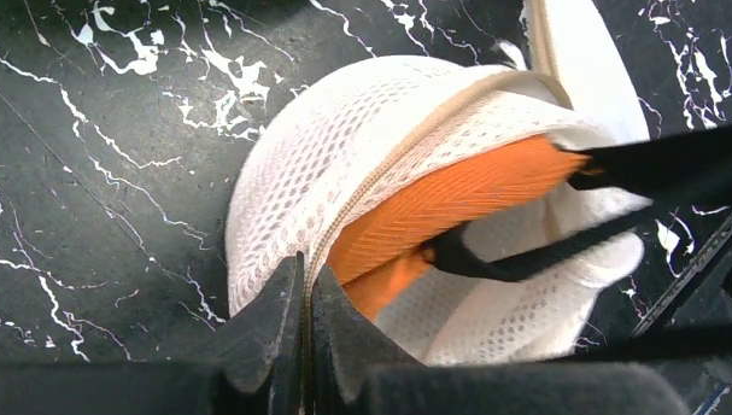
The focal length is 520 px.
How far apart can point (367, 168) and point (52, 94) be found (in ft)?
0.593

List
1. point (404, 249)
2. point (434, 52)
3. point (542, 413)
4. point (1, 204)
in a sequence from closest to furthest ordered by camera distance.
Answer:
point (542, 413) → point (404, 249) → point (1, 204) → point (434, 52)

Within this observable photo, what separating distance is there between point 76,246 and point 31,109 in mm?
68

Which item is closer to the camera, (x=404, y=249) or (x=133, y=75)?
(x=404, y=249)

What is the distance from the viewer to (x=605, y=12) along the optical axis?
0.345 meters

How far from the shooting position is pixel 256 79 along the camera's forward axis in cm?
26.7

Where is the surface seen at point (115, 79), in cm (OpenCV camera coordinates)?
(-12.3, -6.3, 24.3)

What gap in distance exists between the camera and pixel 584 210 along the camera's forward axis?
166 millimetres

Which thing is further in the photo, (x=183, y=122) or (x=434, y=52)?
(x=434, y=52)

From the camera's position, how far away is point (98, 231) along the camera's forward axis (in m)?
0.240

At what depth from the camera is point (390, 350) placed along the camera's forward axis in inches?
3.30

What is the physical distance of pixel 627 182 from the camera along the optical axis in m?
0.152

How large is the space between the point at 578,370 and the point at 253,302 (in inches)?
3.18

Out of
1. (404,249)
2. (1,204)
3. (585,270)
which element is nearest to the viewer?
(404,249)

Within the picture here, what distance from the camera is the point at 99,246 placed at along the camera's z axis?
240mm

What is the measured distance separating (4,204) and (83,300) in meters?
0.058

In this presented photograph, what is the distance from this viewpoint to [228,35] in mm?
263

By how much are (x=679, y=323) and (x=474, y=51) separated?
226 mm

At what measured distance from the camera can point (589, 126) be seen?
0.161 meters

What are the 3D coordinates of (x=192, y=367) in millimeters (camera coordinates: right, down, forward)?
(-12, 11, 34)

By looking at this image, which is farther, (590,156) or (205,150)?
(205,150)

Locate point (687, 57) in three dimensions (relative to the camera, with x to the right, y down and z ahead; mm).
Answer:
(213, -100, 367)

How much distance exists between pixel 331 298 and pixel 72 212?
185mm
